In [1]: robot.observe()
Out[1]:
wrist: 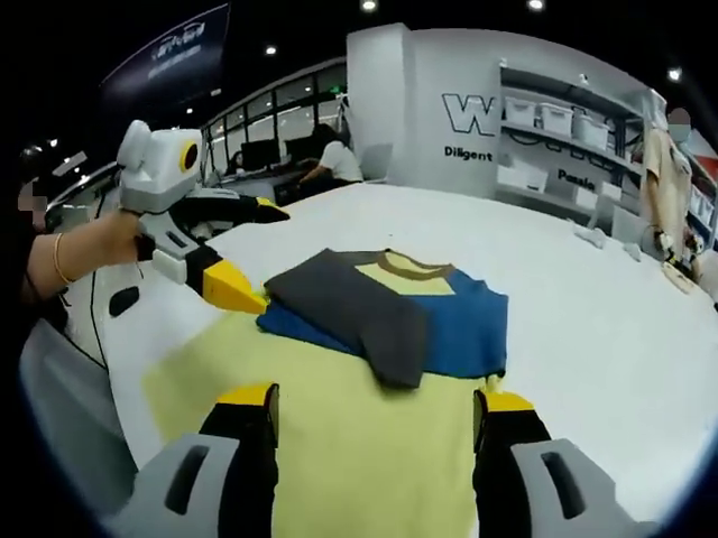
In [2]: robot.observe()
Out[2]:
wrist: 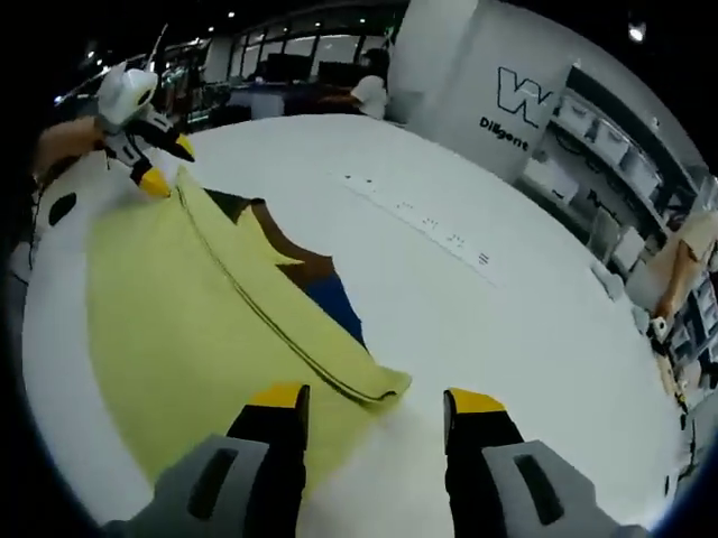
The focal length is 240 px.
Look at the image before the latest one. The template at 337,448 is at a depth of 15.3 centimetres.
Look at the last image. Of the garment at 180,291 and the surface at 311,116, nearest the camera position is the garment at 180,291.
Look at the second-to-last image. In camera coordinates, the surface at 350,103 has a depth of 208.0 centimetres.
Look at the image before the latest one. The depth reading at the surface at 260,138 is 363.7 centimetres.
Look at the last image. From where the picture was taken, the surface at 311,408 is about 12.2 centimetres away.
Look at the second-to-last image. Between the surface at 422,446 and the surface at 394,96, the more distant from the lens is the surface at 394,96.
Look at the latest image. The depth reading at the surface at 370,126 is 69.1 centimetres.
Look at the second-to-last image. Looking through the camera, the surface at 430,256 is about 42.9 centimetres away.
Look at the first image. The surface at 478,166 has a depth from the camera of 213.4 centimetres.
